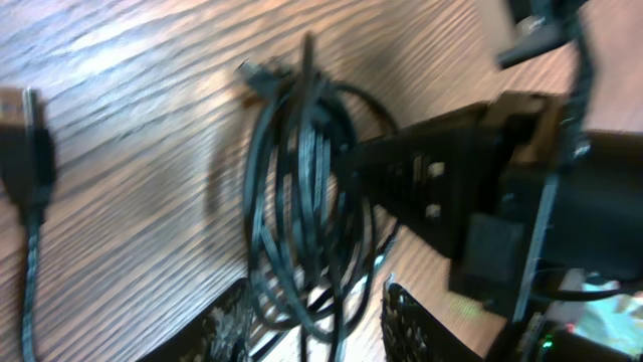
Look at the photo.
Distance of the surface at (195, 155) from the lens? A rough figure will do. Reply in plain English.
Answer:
Seen from the camera, the surface at (195, 155) lies at a depth of 15 cm.
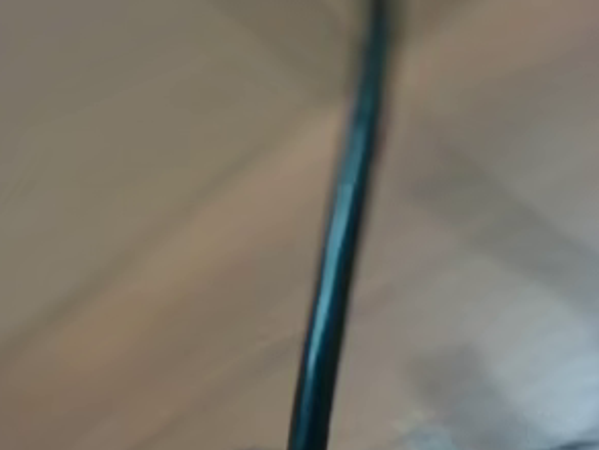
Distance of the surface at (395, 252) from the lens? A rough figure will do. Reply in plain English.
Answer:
Seen from the camera, the surface at (395, 252) lies at a depth of 49 cm.
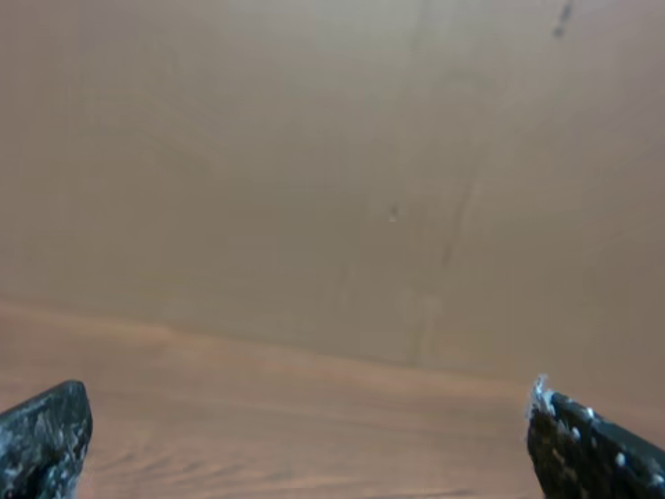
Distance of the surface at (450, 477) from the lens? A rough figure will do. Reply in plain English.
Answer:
Seen from the camera, the surface at (450, 477) lies at a depth of 47 cm.
